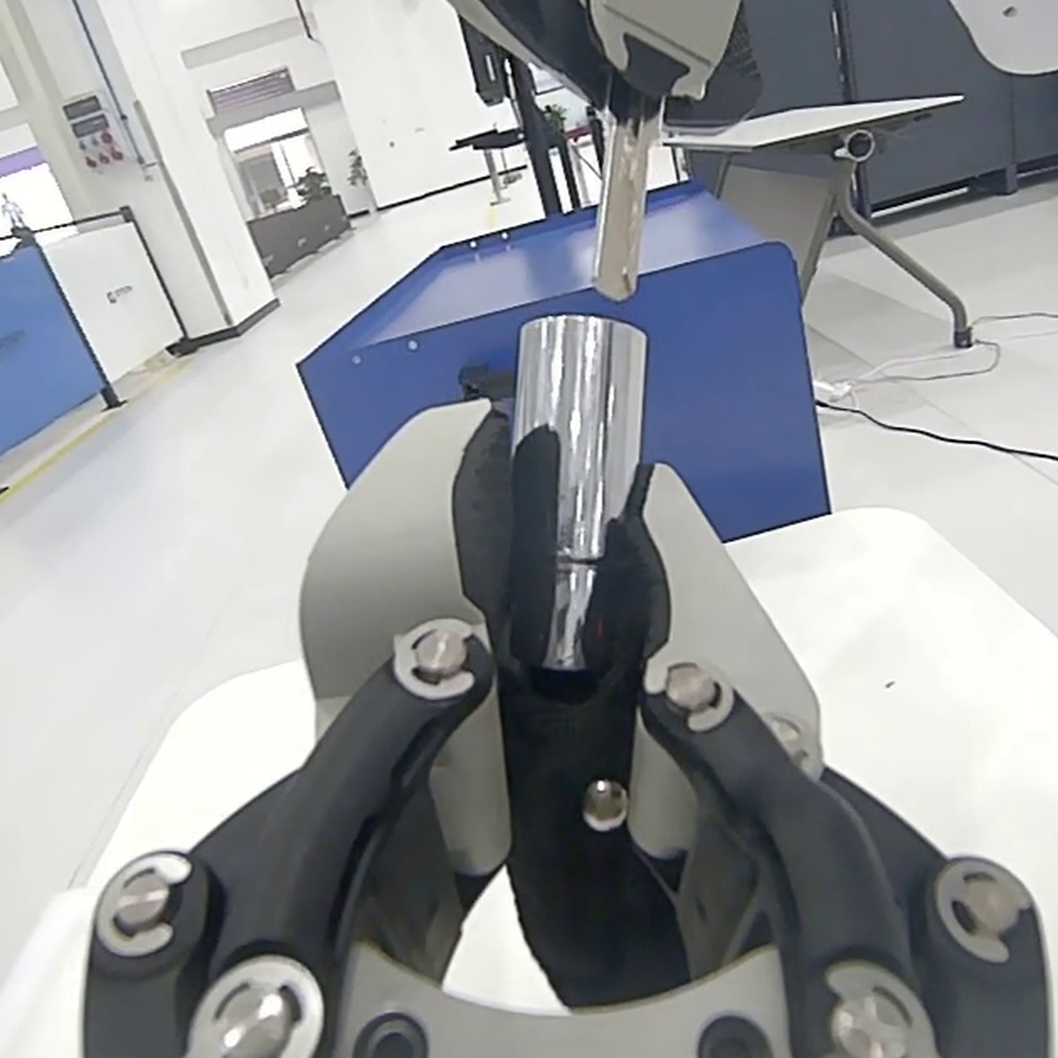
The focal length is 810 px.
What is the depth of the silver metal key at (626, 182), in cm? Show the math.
Physical size ≈ 2.9 cm
Edge pixels: (611, 298), (636, 116)
Size in the image = √((636 - 611)² + (298 - 116)²) = 184 px
Depth = focal length × physical size / size in the image = 810 × 2.9 / 184 = 12.8 cm
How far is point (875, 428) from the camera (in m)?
2.183
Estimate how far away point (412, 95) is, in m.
7.132
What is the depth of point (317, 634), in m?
0.095
